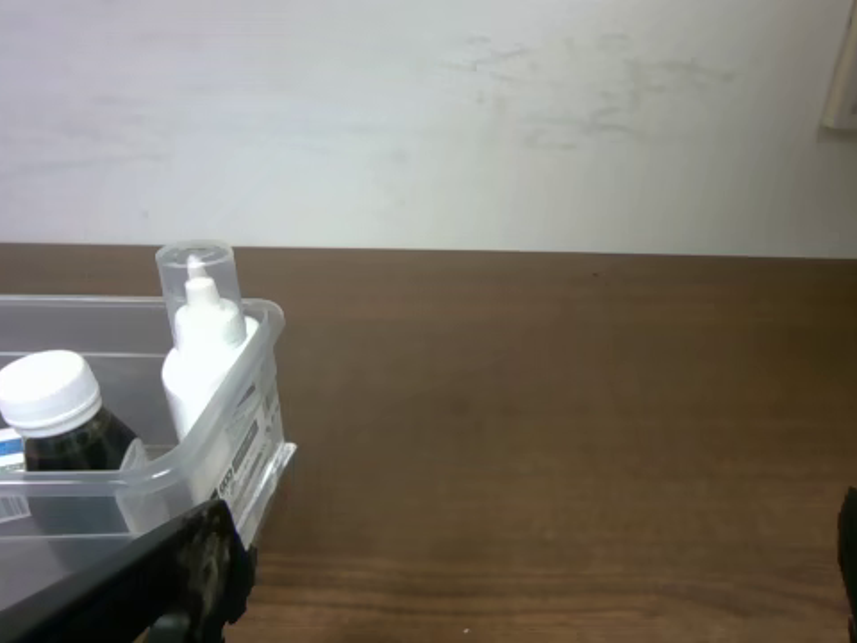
> What horizontal-and-vertical displacement aligns the gripper with the container @ (13, 554)?
(A) left: 18.8 centimeters; down: 9.8 centimeters (B) right: 18.8 centimeters; up: 9.8 centimeters (C) right: 18.8 centimeters; down: 9.8 centimeters (D) left: 18.8 centimeters; up: 9.8 centimeters
(A) left: 18.8 centimeters; down: 9.8 centimeters
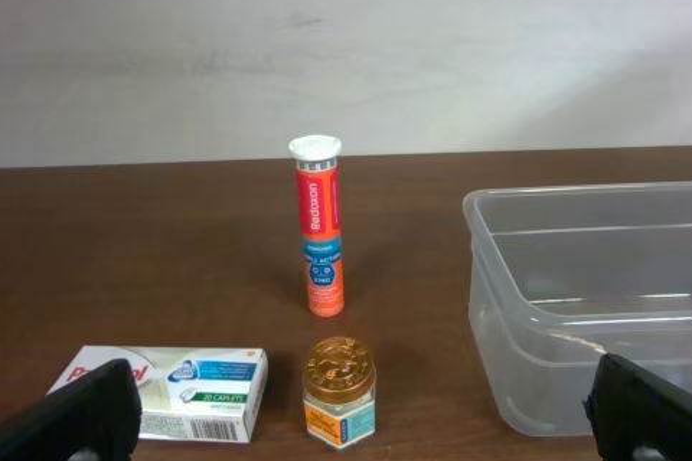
> What horizontal-and-vertical displacement aligns the gripper with the white Panadol box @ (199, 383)?
(A) right: 9.6 centimeters; up: 13.1 centimeters (B) right: 9.6 centimeters; down: 13.1 centimeters (C) left: 9.6 centimeters; up: 13.1 centimeters (D) left: 9.6 centimeters; down: 13.1 centimeters
(D) left: 9.6 centimeters; down: 13.1 centimeters
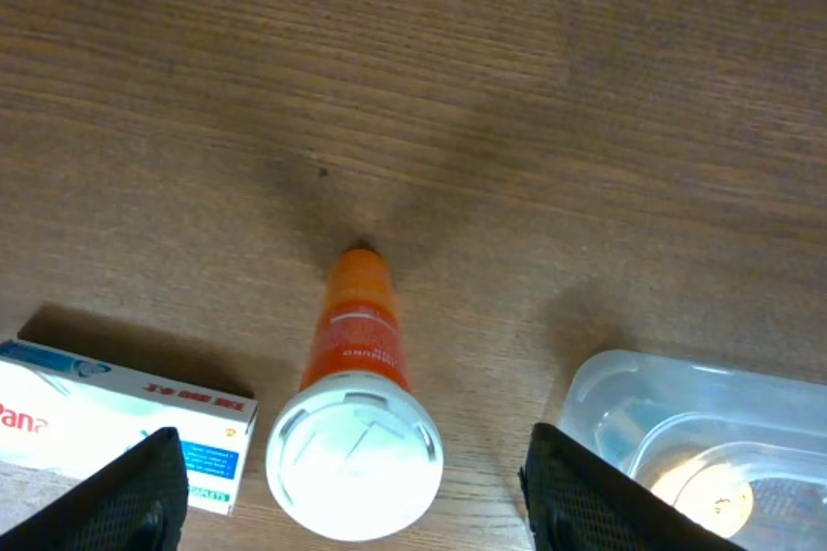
> What horizontal-and-vertical displacement aligns the gripper with the white cap (cm)?
Left: 0.0 centimeters; up: 0.1 centimeters
